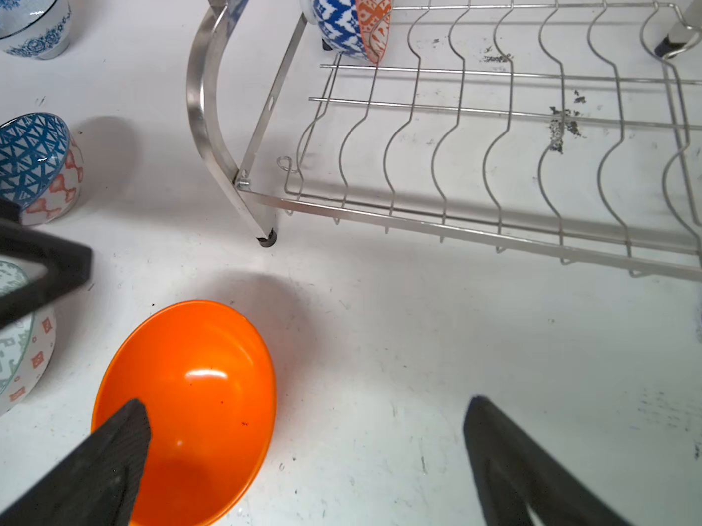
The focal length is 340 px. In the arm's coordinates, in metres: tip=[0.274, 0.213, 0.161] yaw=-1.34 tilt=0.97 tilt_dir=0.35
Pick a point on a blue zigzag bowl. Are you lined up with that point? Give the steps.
Blue zigzag bowl: at (25, 163)
Spot straight below the gripper: (344, 414)
Offset right in the picture ≈ -0.319 m
Offset up in the picture ≈ 0.220 m
Picture right, in the arm's axes = (cos(yaw), sin(yaw)) = (cos(-1.34), sin(-1.34)) = (0.229, -0.973)
Picture up, in the arm's axes = (-sin(yaw), cos(yaw)) = (0.973, 0.229)
Move = offset right × picture right + offset up × picture up = -0.319 × (0.229, -0.973) + 0.220 × (0.973, 0.229) = (0.141, 0.361) m
New position = tip + move = (0.274, 0.213) + (0.141, 0.361) = (0.415, 0.574) m
Length of the move = √(0.141² + 0.361²) = 0.388 m
Lined up (within 0.02 m)? 0.388 ≥ 0.02, so no
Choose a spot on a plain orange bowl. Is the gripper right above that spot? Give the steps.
Plain orange bowl: at (194, 362)
Spot straight below the gripper: (344, 414)
Offset right in the picture ≈ -0.104 m
Offset up in the picture ≈ 0.031 m
Picture right, in the arm's axes = (cos(yaw), sin(yaw)) = (cos(-1.34), sin(-1.34)) = (0.229, -0.973)
Picture up, in the arm's axes = (-sin(yaw), cos(yaw)) = (0.973, 0.229)
Move = offset right × picture right + offset up × picture up = -0.104 × (0.229, -0.973) + 0.031 × (0.973, 0.229) = (0.006, 0.108) m
New position = tip + move = (0.274, 0.213) + (0.006, 0.108) = (0.280, 0.321) m
Length of the move = √(0.006² + 0.108²) = 0.108 m
Lined up (within 0.02 m)? 0.108 ≥ 0.02, so no
